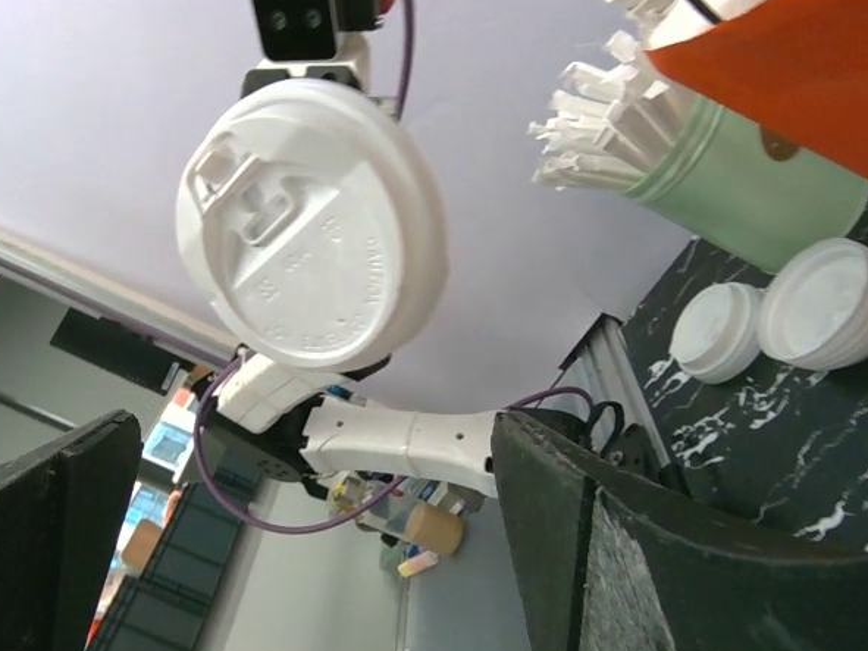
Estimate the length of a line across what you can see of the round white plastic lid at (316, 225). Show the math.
Real span ~ 8.0 cm
Edges: (210, 300), (418, 155)
Span in pixels = sqrt((418 - 210)**2 + (300 - 155)**2) = 254 px
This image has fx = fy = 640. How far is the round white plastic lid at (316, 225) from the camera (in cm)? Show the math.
Distance from the camera = focal length * real span / span in pixels = 640 * 8.0 / 254 = 20.2 cm
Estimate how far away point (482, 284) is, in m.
0.805
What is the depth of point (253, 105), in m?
0.180
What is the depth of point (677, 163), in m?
0.479
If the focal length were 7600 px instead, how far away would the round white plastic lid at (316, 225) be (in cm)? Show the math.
Distance from the camera = focal length * real span / span in pixels = 7600 * 8.0 / 254 = 239.4 cm
